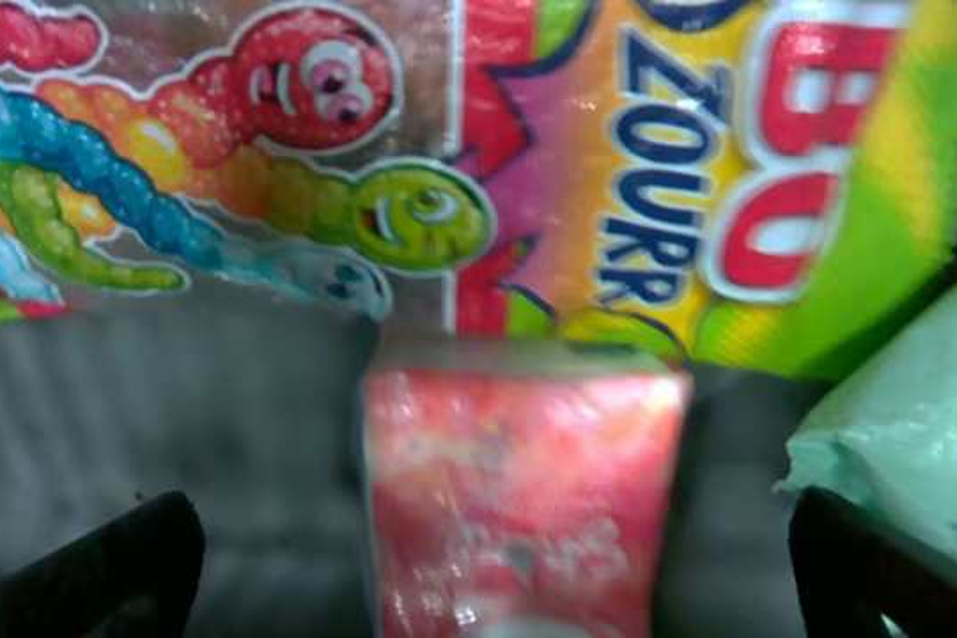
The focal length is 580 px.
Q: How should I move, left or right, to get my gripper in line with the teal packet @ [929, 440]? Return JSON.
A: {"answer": "right"}
